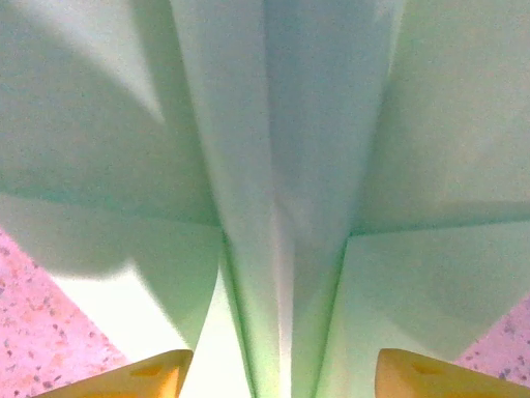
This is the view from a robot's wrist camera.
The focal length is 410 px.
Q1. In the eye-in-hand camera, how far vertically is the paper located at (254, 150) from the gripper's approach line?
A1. 4.4 cm up

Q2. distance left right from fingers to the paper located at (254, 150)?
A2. 0.8 cm to the left

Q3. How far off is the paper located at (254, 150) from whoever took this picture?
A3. roughly 9.7 cm

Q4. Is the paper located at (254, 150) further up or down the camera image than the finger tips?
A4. up

